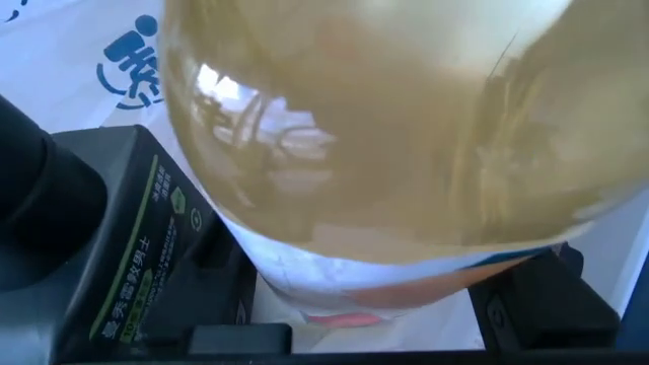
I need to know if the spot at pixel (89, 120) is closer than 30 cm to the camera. yes
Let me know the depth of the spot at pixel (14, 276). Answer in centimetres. approx. 6.5 cm
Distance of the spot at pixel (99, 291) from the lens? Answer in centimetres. approx. 7.1 cm
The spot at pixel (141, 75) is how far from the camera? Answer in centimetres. approx. 15.9 cm
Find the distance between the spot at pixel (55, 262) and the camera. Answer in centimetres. approx. 6.8 cm
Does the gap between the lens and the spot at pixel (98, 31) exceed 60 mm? yes
